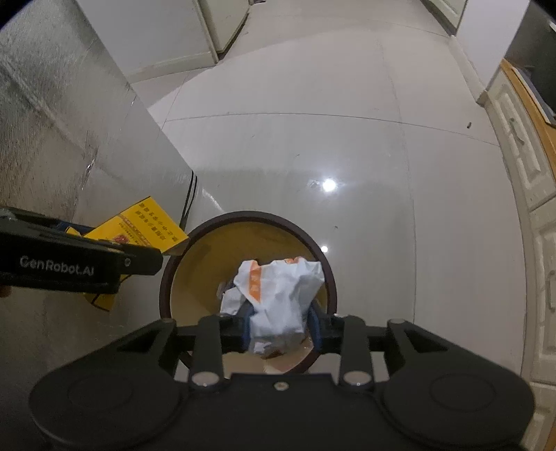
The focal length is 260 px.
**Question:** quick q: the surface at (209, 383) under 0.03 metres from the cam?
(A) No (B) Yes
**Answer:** A

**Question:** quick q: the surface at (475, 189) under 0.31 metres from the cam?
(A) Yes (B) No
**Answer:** B

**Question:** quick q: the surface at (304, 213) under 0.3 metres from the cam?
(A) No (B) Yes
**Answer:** A

